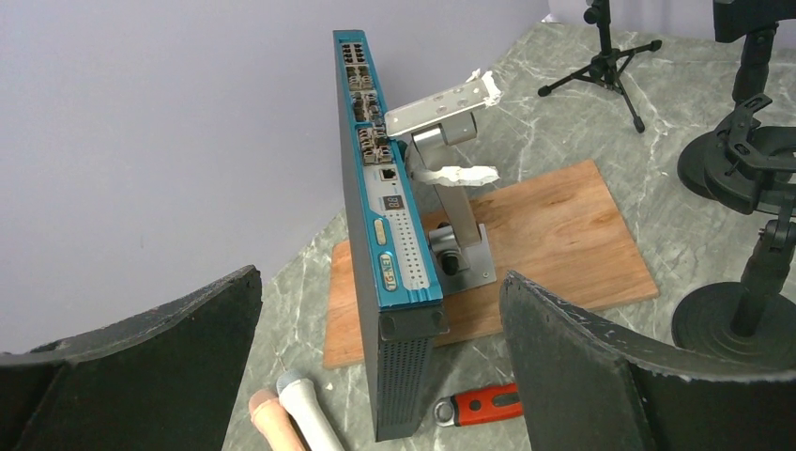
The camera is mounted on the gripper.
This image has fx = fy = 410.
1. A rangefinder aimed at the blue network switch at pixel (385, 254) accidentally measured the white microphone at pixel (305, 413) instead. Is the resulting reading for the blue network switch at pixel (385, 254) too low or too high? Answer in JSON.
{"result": "too high"}
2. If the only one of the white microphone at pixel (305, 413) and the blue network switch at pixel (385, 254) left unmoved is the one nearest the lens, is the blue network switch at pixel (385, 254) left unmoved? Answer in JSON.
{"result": "yes"}
